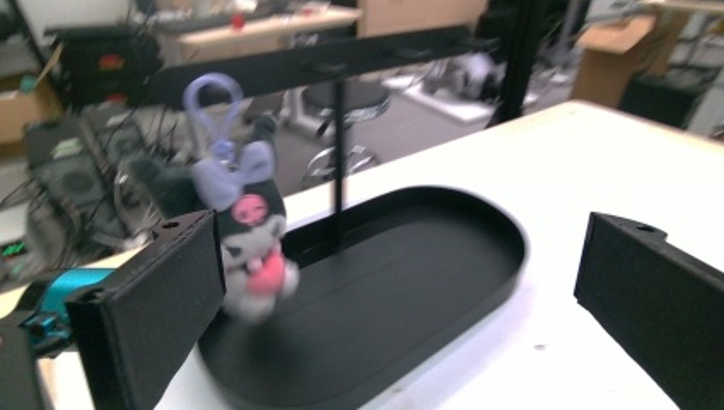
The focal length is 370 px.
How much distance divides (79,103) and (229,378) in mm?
2611

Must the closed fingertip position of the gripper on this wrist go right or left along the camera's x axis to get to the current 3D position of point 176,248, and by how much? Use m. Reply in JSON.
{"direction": "left", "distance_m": 0.046}

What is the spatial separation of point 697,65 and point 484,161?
12.139ft

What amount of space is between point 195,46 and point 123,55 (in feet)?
4.71

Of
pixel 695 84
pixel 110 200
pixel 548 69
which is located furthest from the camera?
pixel 548 69

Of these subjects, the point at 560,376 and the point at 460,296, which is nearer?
the point at 560,376

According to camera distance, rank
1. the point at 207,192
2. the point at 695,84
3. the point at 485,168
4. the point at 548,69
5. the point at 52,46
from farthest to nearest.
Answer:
the point at 548,69 > the point at 52,46 > the point at 695,84 > the point at 485,168 > the point at 207,192

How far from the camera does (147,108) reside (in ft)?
7.84

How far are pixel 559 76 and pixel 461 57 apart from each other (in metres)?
1.10

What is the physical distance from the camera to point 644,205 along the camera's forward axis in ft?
1.42

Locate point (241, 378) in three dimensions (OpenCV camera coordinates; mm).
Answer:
(-84, 120, 255)

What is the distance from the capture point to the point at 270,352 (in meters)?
0.27

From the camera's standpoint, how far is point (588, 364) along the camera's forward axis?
0.27 m

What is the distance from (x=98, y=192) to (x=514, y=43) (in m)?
1.56

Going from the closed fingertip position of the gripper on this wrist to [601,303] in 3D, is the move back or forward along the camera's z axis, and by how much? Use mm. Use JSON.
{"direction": "back", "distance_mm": 25}

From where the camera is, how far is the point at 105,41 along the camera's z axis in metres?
2.11

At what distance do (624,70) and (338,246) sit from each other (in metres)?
2.19

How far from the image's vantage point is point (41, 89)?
1873mm

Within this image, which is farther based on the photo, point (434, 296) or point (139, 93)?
point (139, 93)

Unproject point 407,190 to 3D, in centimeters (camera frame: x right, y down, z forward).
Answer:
(4.8, -1.5, 40.0)

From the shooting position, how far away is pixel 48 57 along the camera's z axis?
80.87 inches

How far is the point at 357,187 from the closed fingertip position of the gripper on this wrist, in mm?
380

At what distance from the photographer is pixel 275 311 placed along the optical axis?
303mm

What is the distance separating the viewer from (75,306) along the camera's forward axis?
5.3cm

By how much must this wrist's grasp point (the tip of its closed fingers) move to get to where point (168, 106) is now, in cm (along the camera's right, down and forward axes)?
(-11.5, -6.1, 8.6)

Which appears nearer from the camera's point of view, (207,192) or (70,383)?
(207,192)

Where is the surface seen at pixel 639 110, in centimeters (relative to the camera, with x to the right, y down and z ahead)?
(142.5, -48.7, 189.1)
